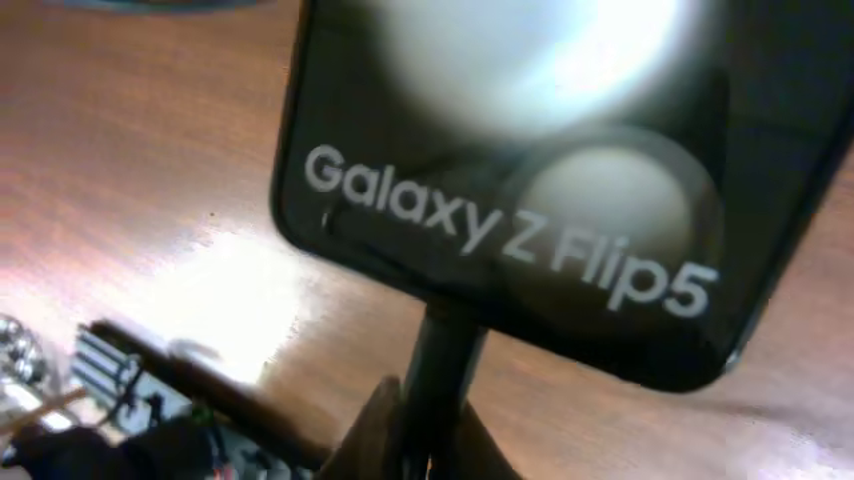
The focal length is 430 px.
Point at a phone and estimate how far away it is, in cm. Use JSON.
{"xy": [558, 159], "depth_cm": 5.7}
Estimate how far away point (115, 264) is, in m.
0.461
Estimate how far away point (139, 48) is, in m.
0.434
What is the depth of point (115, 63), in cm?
44.8
